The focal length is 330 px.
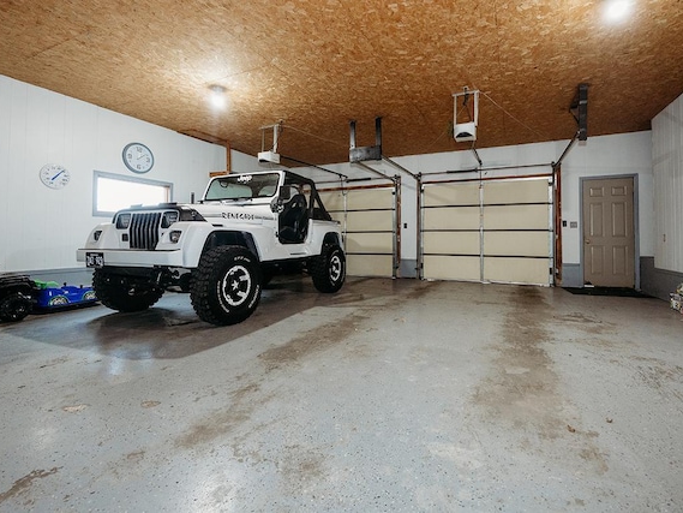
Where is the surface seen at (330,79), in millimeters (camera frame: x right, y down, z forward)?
(-157, -2545, 4808)

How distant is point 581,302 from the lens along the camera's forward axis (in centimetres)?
559

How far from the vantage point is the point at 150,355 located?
294 centimetres

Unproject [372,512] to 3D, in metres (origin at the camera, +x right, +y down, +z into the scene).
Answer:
(0.11, 0.94, 1.22)

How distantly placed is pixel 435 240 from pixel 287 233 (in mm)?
4863

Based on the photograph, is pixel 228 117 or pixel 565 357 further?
pixel 228 117

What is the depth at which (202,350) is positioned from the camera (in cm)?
307

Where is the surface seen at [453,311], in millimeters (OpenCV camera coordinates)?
(1597, 789, 4775)

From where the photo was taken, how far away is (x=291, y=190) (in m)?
5.35

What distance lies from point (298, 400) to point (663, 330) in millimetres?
4236

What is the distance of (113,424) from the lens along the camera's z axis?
1.83 metres

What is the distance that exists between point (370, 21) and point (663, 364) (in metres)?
4.13

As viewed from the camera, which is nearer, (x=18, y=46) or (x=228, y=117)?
(x=18, y=46)

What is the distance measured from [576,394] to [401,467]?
1.45m

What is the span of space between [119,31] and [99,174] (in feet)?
9.94

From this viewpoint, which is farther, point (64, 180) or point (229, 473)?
point (64, 180)

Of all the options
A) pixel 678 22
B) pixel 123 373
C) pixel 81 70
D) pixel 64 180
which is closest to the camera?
pixel 123 373

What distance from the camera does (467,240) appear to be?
8.46 m

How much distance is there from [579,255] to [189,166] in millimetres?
8985

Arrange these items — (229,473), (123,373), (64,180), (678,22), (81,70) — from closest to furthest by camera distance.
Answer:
(229,473), (123,373), (678,22), (81,70), (64,180)

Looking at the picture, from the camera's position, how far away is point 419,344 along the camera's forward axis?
3.23 metres

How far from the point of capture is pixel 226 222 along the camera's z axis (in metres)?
4.06

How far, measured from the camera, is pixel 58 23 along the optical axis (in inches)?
141
